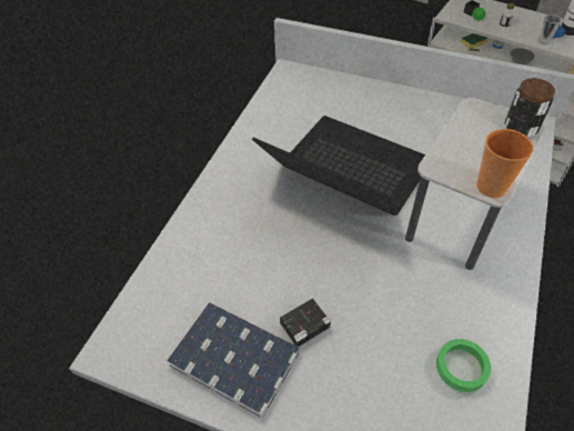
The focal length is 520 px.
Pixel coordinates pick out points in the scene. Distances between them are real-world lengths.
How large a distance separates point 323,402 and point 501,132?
61.1 cm

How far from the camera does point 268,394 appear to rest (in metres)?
1.00

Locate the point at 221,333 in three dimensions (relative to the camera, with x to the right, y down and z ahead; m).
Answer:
(-0.135, 0.244, 1.085)

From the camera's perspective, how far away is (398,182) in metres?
1.36

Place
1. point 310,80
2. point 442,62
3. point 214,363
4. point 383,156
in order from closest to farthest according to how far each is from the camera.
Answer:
1. point 214,363
2. point 383,156
3. point 442,62
4. point 310,80

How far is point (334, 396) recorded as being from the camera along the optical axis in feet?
3.35

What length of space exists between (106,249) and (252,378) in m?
1.61

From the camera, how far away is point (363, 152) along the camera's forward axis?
143.2 centimetres

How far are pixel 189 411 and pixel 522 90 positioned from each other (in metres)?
0.91

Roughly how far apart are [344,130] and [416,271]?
1.604 feet

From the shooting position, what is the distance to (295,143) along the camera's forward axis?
4.846 feet

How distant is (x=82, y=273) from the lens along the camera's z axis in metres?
2.35

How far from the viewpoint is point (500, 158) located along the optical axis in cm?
92.3

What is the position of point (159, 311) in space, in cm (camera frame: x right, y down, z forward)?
(-27.9, 21.0, 114.8)

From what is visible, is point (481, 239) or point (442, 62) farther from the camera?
point (442, 62)

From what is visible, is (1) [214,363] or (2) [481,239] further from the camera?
(2) [481,239]

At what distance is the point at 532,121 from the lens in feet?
3.54
